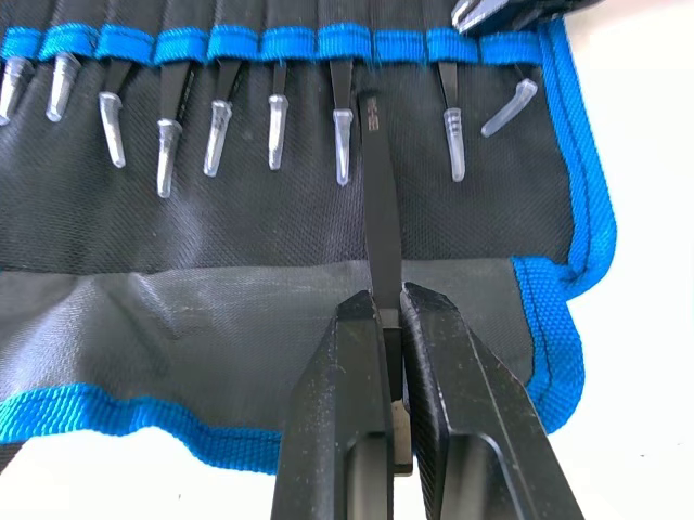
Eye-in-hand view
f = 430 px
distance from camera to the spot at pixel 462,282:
11.9cm.
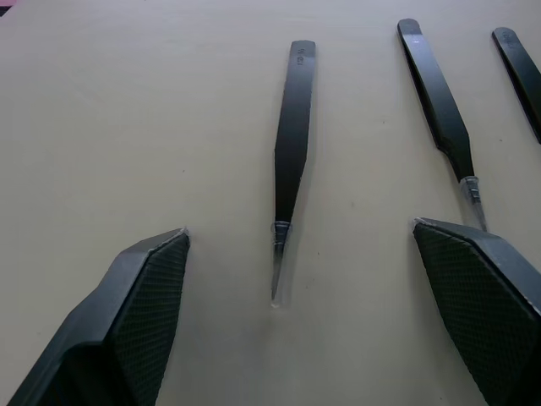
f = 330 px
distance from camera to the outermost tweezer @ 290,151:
11.5cm.
